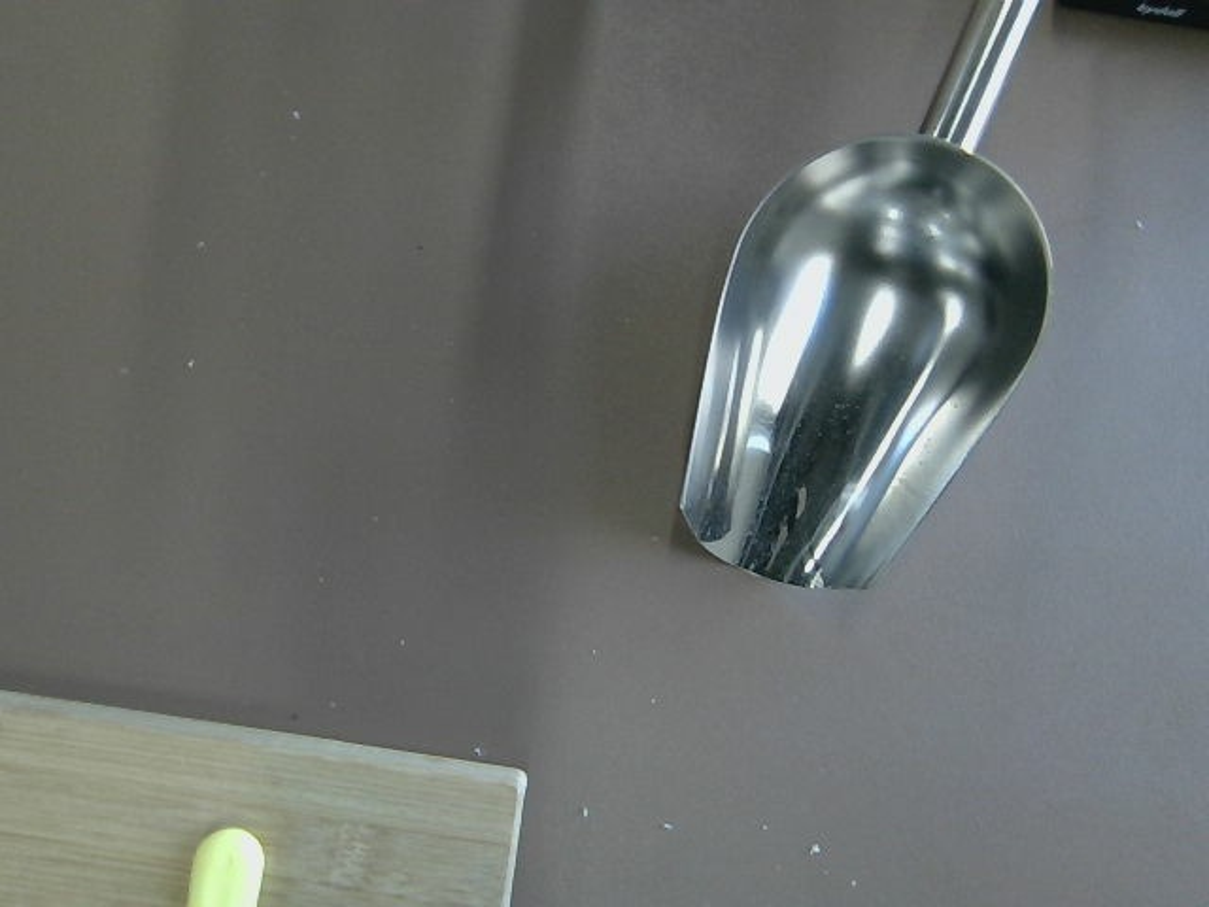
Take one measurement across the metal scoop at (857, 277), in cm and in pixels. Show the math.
Real span: about 9.5 cm
Opposite edges: (738, 246), (1041, 326)
Span in the image = sqrt((1041 - 738)^2 + (326 - 246)^2) = 313 px
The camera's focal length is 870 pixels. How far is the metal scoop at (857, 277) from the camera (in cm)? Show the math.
Depth = focal length * real span / span in the image = 870 * 9.5 / 313 = 26.4 cm
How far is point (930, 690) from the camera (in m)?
0.30
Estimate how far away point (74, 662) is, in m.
0.31
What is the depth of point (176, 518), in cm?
31.0
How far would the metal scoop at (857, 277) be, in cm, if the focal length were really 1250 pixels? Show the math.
Depth = focal length * real span / span in the image = 1250 * 9.5 / 313 = 37.9 cm
